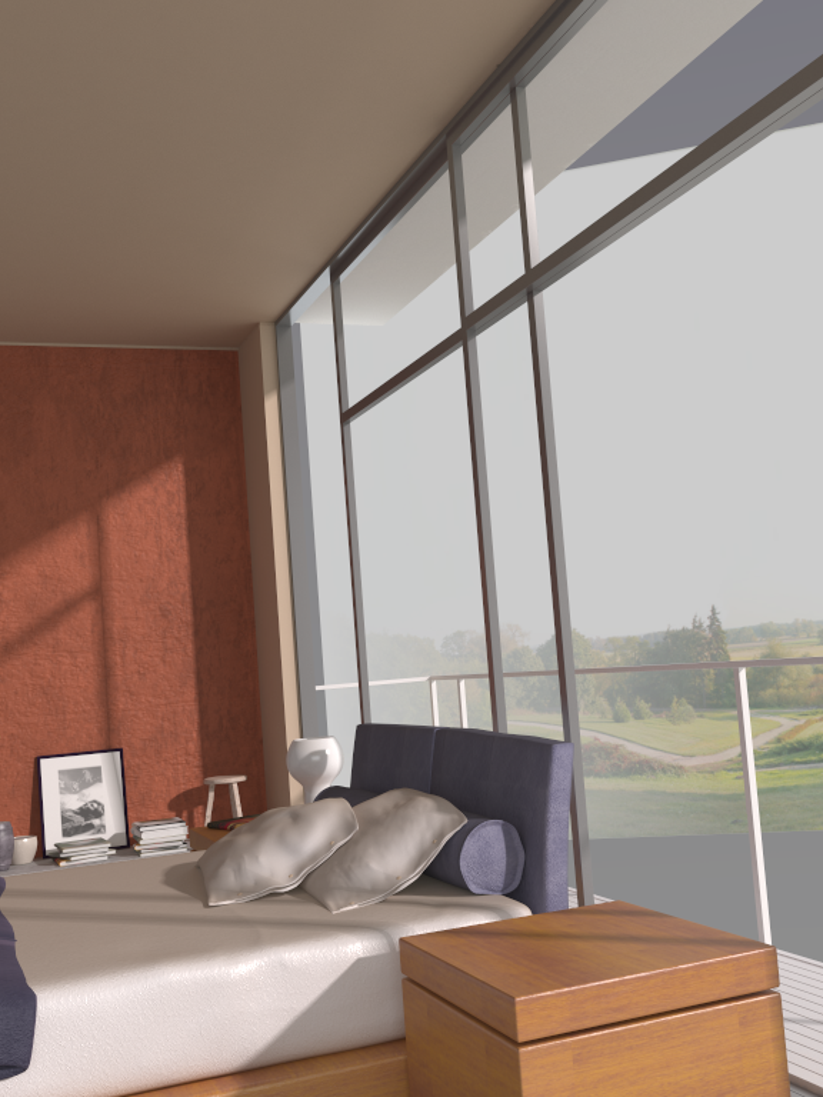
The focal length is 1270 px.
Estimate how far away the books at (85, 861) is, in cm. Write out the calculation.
Opposite edges: (56, 863), (108, 857)
Physical span ≈ 27.7 cm
Span in the image = sqrt((108 - 56)^2 + (863 - 857)^2) = 52 px
Distance = focal length * physical span / span in the image = 1270 * 27.7 / 52 = 676.5 cm
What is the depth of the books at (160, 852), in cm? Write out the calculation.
Opposite edges: (137, 854), (190, 849)
Physical span ≈ 28.5 cm
Span in the image = sqrt((190 - 137)^2 + (854 - 849)^2) = 53 px
Distance = focal length * physical span / span in the image = 1270 * 28.5 / 53 = 682.9 cm
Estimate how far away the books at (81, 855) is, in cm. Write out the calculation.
Opposite edges: (54, 859), (114, 853)
Physical span ≈ 31.8 cm
Span in the image = sqrt((114 - 54)^2 + (859 - 853)^2) = 60 px
Distance = focal length * physical span / span in the image = 1270 * 31.8 / 60 = 673.1 cm
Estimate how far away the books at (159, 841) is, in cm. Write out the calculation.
Opposite edges: (136, 843), (188, 840)
Physical span ≈ 28.1 cm
Span in the image = sqrt((188 - 136)^2 + (843 - 840)^2) = 52 px
Distance = focal length * physical span / span in the image = 1270 * 28.1 / 52 = 686.3 cm
